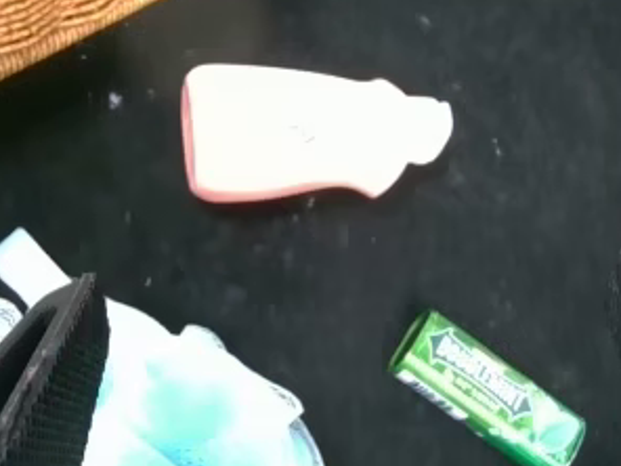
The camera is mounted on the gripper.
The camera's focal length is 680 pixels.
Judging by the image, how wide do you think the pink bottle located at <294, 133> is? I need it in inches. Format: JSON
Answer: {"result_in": 1.8}
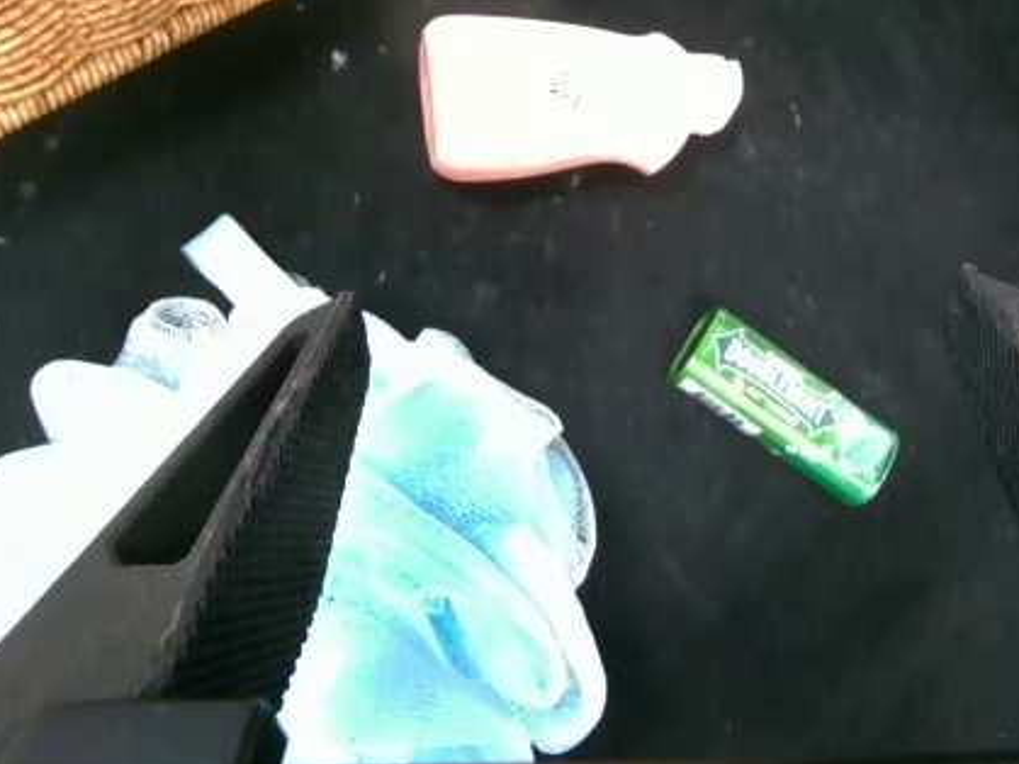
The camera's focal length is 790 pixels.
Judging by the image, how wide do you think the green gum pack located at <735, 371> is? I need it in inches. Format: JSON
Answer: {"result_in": 1.2}
